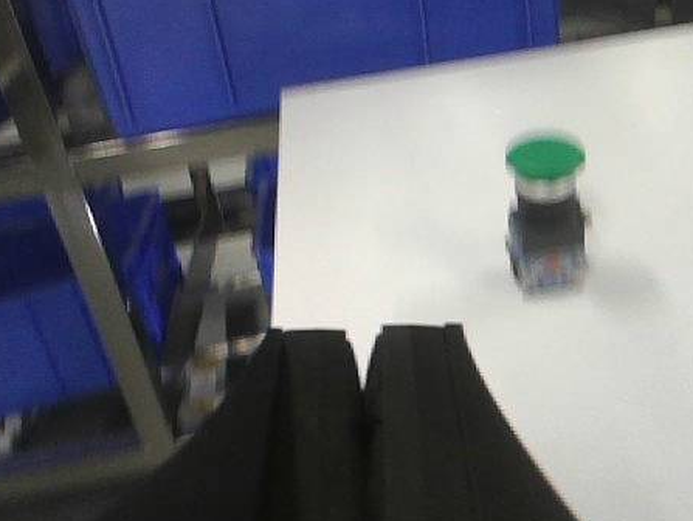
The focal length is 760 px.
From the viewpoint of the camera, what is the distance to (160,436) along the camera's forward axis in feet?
3.201

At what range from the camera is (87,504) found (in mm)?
1289

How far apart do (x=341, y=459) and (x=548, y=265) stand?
0.314 meters

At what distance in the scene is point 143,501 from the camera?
0.075 m

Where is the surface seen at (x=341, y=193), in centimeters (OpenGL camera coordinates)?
(-0.3, 4.5, -50.8)

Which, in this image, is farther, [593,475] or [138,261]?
[138,261]

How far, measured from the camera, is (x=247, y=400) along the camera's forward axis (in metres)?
0.093

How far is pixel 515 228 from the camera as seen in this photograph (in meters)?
0.384

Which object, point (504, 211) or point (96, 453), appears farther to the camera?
point (96, 453)

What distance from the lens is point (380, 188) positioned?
0.507m

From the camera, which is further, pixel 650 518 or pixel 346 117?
pixel 346 117

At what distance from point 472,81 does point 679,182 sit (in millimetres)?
202

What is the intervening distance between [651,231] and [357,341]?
177 millimetres

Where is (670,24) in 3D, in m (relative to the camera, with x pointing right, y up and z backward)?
(0.320, 0.233, -0.737)

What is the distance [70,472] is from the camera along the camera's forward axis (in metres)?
1.010

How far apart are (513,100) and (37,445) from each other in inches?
32.03

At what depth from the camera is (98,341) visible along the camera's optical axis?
1.046 meters
